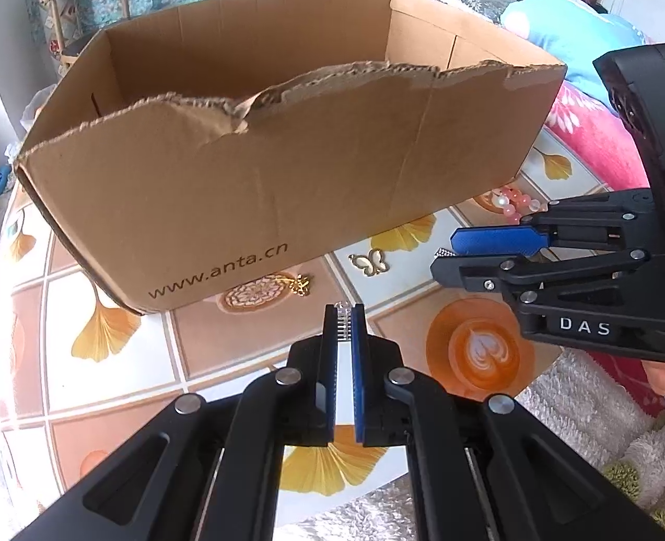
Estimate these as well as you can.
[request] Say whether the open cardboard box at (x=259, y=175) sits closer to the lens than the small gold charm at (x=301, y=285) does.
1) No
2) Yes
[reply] 2
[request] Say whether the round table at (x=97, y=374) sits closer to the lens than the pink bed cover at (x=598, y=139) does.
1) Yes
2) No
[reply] 1
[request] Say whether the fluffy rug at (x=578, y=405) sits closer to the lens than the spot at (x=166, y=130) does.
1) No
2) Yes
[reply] 1
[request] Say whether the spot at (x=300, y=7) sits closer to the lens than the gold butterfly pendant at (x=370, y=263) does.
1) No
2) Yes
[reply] 1
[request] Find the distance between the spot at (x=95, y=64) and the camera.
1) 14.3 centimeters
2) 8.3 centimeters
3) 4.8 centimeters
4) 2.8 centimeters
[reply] 1
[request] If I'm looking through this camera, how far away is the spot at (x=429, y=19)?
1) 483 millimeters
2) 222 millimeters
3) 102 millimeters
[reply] 2
